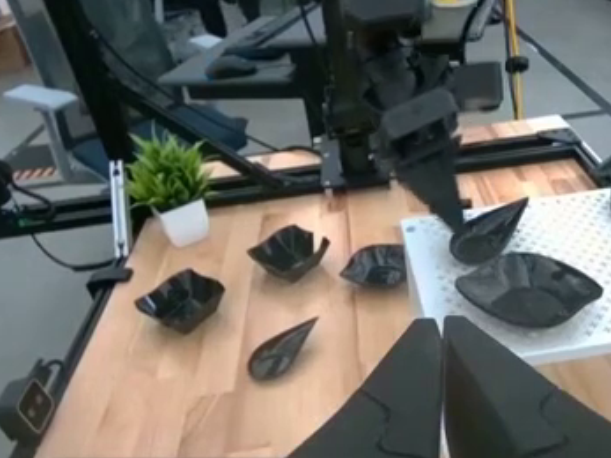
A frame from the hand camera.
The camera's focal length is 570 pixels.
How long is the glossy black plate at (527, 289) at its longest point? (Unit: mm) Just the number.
93
